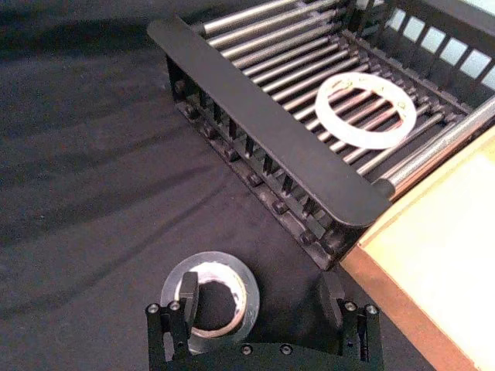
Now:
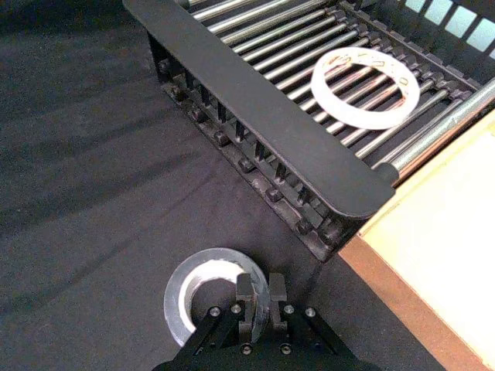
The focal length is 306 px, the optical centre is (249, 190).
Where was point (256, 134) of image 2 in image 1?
[265, 149]
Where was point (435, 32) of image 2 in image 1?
[430, 59]
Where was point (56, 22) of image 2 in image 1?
[79, 44]
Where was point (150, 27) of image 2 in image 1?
[168, 50]
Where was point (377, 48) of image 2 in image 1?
[377, 73]
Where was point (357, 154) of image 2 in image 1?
[358, 171]
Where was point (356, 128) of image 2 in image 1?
[357, 147]
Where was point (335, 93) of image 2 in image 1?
[337, 114]
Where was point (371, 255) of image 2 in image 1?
[370, 264]
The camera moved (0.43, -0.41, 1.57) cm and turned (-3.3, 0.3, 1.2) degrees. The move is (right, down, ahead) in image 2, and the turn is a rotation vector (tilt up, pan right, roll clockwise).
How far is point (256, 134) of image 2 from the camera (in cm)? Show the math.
Same point in image 1: (265, 149)
Lens distortion: small
Without the rotation = (265, 149) rotated by (3.3, -0.3, -1.2) degrees = (262, 131)
Disparity in x = 262 - 256 = 6 px, too small to triangulate
Estimated depth ≈ 15.2 cm
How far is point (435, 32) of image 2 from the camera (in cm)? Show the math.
Same point in image 1: (430, 59)
Lens distortion: small
Without the rotation = (430, 59) rotated by (3.3, -0.3, -1.2) degrees = (430, 34)
Disparity in x = 430 - 435 = -5 px, too small to triangulate
Estimated depth ≈ 28.4 cm
